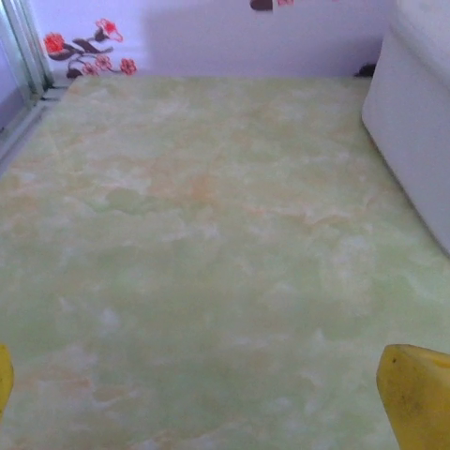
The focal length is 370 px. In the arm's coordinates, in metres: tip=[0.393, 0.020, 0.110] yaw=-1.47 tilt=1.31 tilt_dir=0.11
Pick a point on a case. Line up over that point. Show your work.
Case: pixel (443, 140)
Where the gripper would land: (203, 447)
Gap right in the picture ≈ 0.147 m
Gap up in the picture ≈ 0.147 m
Picture right, in the arm's axes = (cos(yaw), sin(yaw)) = (cos(-1.47), sin(-1.47)) = (0.101, -0.995)
Picture up, in the arm's axes = (-sin(yaw), cos(yaw)) = (0.995, 0.101)
Move = gap right × picture right + gap up × picture up = 0.147 × (0.101, -0.995) + 0.147 × (0.995, 0.101) = (0.161, -0.131) m
Target = tip + move = (0.393, 0.020) + (0.161, -0.131) = (0.554, -0.111) m
Distance to move = √(0.161² + (-0.131)²) = 0.208 m
Lined up to begin with (within 0.02 m)? 0.208 ≥ 0.02, so no
